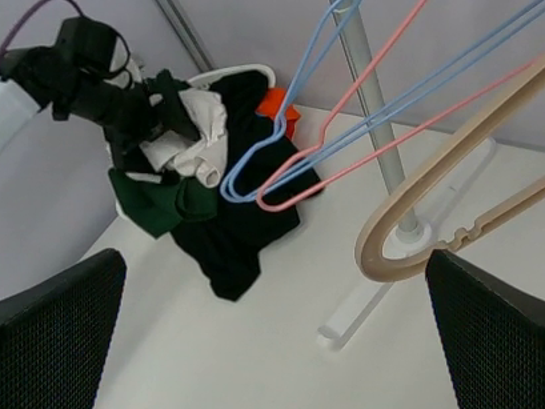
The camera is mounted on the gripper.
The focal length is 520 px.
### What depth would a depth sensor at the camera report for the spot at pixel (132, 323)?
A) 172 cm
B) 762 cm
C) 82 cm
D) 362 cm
C) 82 cm

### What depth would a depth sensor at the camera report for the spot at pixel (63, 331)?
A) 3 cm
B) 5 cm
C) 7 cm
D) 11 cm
D) 11 cm

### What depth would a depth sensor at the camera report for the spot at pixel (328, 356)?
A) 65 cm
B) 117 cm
A) 65 cm

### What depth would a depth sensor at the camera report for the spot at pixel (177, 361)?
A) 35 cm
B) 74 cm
B) 74 cm

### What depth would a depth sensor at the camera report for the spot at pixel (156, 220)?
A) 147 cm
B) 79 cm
B) 79 cm

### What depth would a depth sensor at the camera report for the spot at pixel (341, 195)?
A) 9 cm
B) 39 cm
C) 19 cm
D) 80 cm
D) 80 cm

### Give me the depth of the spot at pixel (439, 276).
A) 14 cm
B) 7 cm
A) 14 cm

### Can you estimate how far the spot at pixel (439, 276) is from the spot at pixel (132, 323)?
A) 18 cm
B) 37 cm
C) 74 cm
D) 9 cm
C) 74 cm

